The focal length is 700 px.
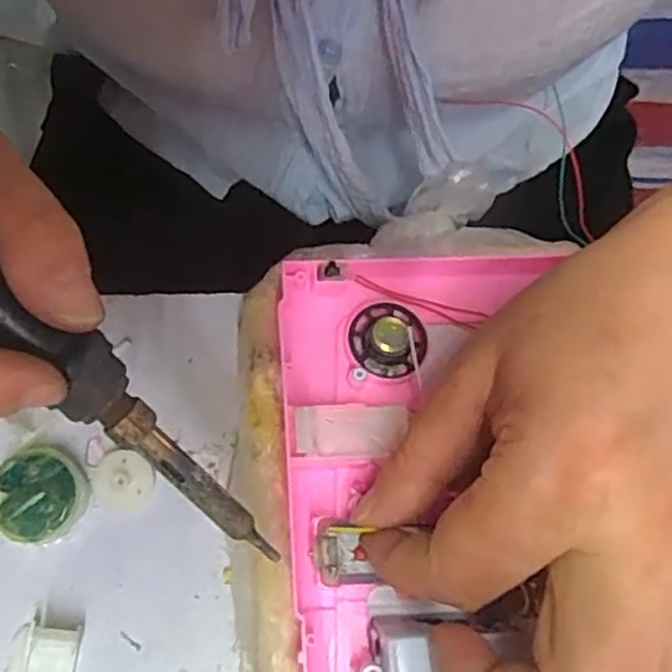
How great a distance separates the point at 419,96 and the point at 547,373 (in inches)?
4.88

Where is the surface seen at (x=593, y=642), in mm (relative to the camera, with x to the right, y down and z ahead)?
(54, 65, 160)

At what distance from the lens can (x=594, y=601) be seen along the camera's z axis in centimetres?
16.3

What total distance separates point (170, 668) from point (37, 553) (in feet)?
0.210

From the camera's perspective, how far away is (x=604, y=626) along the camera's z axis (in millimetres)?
161

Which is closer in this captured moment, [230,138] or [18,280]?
[18,280]

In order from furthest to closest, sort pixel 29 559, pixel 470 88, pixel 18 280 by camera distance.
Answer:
pixel 470 88, pixel 29 559, pixel 18 280

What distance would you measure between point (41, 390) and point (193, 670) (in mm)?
142

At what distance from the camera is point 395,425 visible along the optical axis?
24.5 cm

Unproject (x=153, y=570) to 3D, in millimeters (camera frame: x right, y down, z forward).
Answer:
(-69, 86, 258)

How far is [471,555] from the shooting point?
0.176 meters

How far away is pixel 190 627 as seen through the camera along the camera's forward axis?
0.254m

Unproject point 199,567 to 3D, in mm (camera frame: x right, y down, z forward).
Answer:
(-52, 85, 260)

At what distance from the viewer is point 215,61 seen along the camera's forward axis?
261mm

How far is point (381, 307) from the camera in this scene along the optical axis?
26.1 cm

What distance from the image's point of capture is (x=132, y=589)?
25.5 cm

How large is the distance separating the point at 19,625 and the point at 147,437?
0.120 metres

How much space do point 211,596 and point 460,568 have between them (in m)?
0.117

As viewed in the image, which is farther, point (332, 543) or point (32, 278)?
point (332, 543)

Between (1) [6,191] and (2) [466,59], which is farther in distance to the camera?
(2) [466,59]

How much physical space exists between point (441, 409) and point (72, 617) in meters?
0.155

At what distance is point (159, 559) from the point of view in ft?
0.851

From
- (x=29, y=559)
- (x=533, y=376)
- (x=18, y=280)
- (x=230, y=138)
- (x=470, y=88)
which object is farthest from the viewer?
(x=230, y=138)
